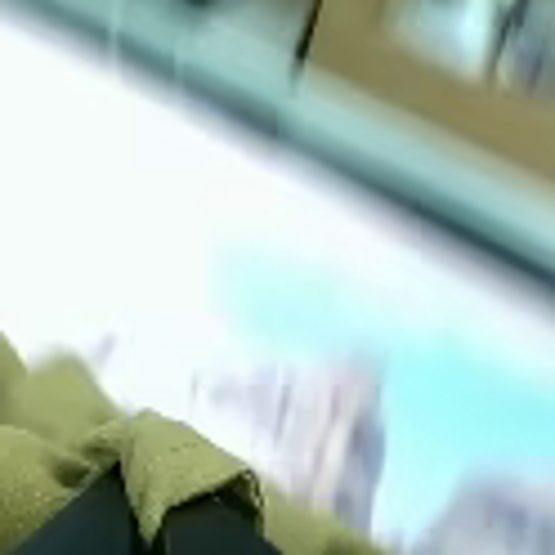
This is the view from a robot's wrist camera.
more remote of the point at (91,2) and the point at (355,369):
the point at (91,2)
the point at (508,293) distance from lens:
104.6 centimeters
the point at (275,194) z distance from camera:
111.2 centimeters
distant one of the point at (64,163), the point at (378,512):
the point at (64,163)
